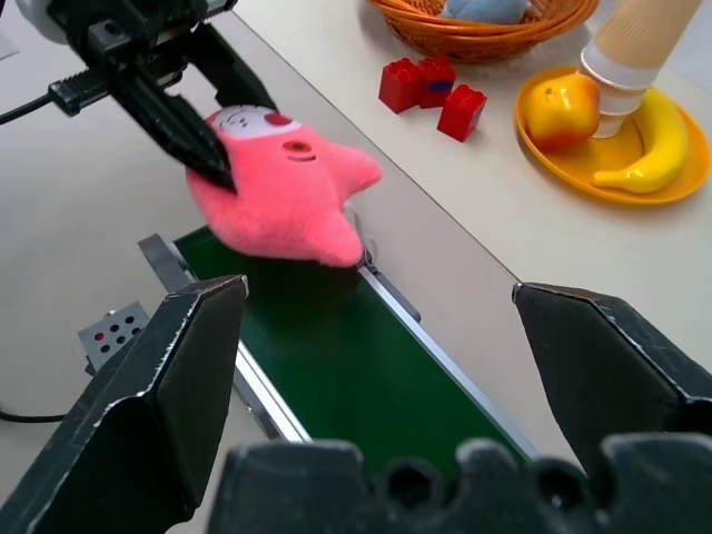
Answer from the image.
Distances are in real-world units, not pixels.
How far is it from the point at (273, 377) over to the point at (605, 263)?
30.0 cm
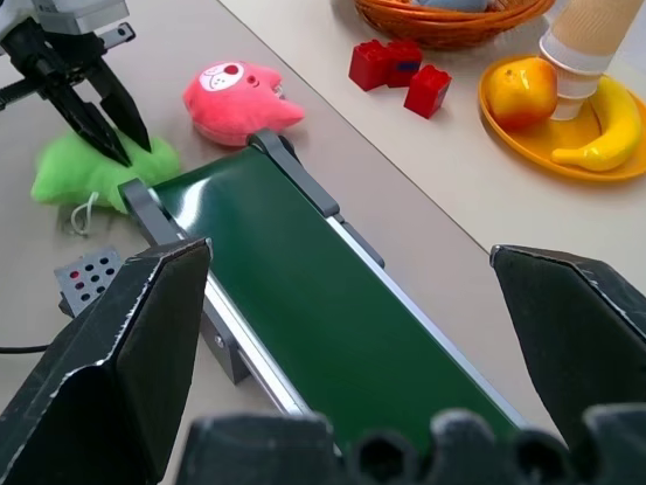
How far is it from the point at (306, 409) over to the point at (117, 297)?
17.7 cm
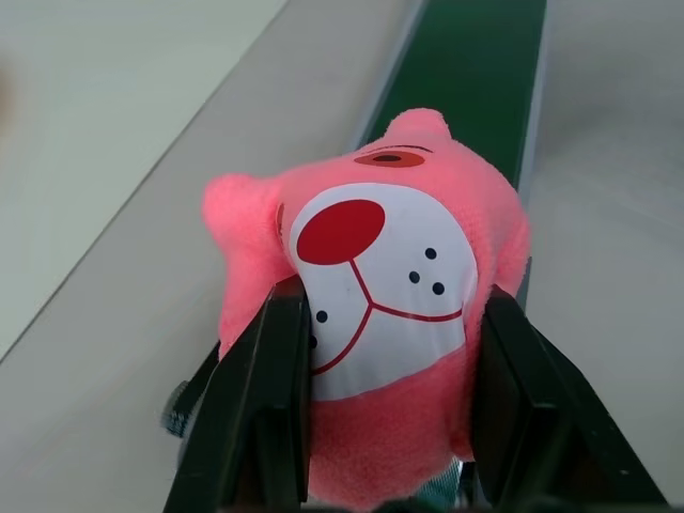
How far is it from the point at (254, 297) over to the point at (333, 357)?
4.2 cm
